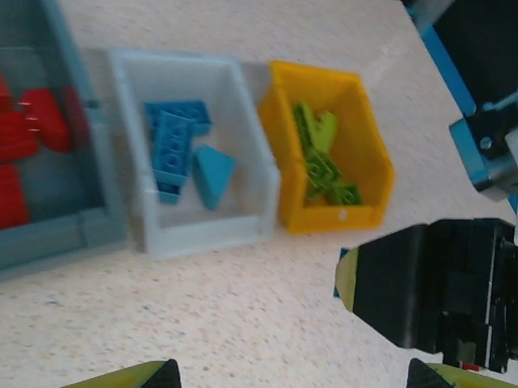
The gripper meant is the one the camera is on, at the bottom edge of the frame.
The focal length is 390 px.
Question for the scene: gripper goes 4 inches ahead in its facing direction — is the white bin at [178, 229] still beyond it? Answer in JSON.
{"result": true}

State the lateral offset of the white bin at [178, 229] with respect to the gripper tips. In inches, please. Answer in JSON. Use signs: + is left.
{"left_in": 3.9}

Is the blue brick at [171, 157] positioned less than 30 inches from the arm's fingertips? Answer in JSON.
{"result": true}

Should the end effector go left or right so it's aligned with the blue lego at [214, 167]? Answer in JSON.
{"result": "left"}

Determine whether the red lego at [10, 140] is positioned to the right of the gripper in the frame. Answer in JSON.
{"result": false}

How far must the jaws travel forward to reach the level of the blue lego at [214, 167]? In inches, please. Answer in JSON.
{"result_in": 11.9}

